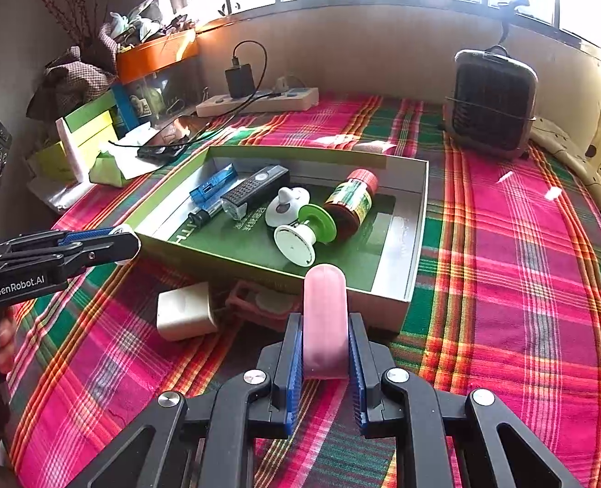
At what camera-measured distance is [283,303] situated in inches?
6.29

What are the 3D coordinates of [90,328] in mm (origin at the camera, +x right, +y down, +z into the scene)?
(-185, 72, 188)

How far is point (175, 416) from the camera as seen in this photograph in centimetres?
6.0

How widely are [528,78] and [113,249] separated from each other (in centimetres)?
43.3

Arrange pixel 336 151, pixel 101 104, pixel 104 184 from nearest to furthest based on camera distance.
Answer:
pixel 336 151 < pixel 104 184 < pixel 101 104

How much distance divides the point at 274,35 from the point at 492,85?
1.549 feet

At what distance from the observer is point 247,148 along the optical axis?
29.1 centimetres

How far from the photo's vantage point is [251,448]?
0.189ft

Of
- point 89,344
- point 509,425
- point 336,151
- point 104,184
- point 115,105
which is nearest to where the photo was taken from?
point 509,425

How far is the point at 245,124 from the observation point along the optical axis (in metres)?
0.45

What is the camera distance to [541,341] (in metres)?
0.13

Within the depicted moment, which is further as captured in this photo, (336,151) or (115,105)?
(115,105)

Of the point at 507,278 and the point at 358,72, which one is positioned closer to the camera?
the point at 507,278

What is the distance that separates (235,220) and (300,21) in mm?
488

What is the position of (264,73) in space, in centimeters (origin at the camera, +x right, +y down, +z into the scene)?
(-9.1, -39.7, 56.6)

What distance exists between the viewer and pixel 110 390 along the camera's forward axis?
0.15m

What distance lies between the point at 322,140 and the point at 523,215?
0.844 feet

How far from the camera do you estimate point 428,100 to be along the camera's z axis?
0.45m

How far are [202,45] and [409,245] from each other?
73.0cm

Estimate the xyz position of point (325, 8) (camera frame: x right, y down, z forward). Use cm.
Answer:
(3.9, -46.8, 41.4)

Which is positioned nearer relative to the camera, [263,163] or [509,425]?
[509,425]

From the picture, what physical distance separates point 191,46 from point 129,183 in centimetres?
44.6

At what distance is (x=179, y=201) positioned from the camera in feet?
0.94
